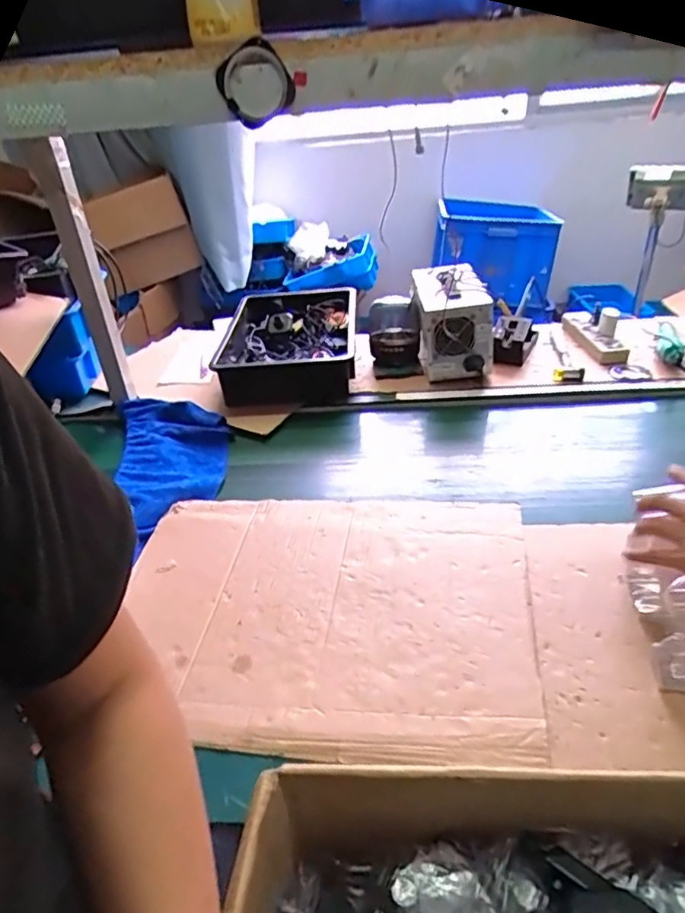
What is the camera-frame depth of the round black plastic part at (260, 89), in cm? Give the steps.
Edge pixels: (237, 47), (278, 116)
True span across the line of sight ≈ 6.4 cm
Span in the image = √((278 − 237)² + (116 − 47)²) = 80 px
Focal length ≈ 600 px
Distance = focal length × true span ÷ span in the image = 600 × 6.4 ÷ 80 = 48.0 cm
